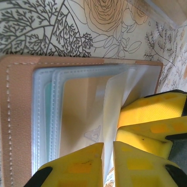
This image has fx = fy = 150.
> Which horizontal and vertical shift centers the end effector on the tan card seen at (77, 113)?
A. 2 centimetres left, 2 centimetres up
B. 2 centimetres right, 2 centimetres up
A.
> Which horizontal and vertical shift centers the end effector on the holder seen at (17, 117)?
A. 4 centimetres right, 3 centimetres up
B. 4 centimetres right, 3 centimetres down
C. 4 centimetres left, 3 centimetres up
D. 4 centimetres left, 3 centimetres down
C.
